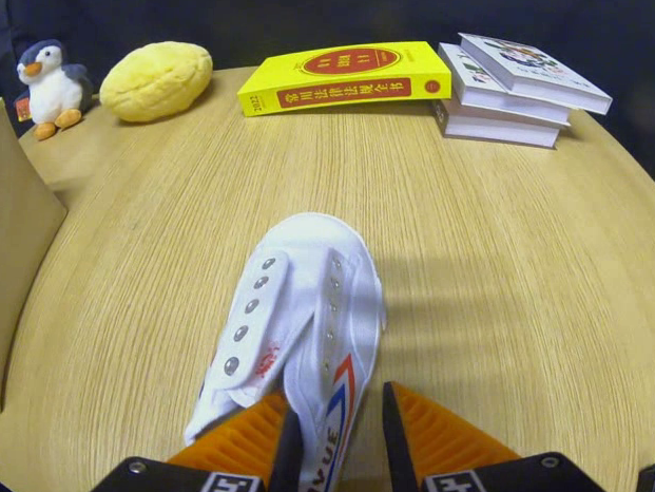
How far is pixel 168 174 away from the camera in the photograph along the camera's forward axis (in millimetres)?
334

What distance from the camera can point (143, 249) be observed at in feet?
0.891

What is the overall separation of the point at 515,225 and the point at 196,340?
27.2 cm

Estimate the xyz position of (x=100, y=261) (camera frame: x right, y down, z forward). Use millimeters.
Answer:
(-205, 15, 265)

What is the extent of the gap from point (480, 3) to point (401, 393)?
692 mm

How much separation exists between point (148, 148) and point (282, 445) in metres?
0.405

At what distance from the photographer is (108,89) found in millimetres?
359

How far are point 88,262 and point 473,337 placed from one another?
0.327 metres

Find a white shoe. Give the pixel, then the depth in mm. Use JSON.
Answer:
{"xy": [301, 308], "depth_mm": 155}

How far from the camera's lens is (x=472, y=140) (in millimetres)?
349

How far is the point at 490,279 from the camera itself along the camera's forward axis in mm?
236

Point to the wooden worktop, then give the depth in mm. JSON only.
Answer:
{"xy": [520, 277], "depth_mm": 234}

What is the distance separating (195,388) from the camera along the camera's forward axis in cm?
19.2

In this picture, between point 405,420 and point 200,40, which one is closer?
point 405,420

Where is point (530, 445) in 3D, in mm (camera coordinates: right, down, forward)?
(123, 141, 151)

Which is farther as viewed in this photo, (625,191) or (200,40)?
(200,40)

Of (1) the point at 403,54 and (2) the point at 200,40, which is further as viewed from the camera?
(2) the point at 200,40

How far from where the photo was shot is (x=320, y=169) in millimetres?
321

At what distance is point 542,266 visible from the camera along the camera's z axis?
0.238 metres
